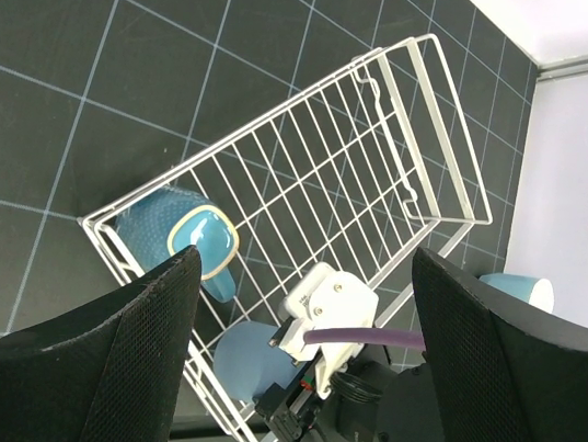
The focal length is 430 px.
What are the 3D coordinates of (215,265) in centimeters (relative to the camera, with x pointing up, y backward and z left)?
(-3.3, -32.0, 5.7)

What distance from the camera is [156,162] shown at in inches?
17.33

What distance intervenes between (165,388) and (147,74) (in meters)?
0.383

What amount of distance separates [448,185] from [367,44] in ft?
0.893

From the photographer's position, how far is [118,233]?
1.177 ft

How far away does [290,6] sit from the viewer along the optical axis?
517 mm

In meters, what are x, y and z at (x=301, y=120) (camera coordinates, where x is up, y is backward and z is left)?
(0.126, -0.536, -0.010)

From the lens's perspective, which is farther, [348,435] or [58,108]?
[58,108]

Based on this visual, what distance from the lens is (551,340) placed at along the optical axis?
7.1 centimetres

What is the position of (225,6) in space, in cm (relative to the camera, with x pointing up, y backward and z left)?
(23.8, -47.0, 7.6)

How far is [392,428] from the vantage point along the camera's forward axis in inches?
7.99

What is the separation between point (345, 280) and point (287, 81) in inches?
13.08

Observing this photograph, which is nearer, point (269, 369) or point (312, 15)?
point (269, 369)

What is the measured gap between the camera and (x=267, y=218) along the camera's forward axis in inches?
20.37

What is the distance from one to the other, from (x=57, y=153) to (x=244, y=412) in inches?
12.62

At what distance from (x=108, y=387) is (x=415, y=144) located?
560 mm

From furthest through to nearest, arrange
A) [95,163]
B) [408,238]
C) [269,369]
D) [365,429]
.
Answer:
[408,238]
[95,163]
[269,369]
[365,429]

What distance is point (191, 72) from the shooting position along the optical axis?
0.454m

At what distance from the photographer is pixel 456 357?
0.106 meters

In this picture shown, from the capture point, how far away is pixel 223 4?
46.9 centimetres

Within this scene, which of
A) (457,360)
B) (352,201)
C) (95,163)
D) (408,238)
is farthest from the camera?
(408,238)

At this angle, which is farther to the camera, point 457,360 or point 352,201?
point 352,201

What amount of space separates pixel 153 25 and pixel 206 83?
75 millimetres
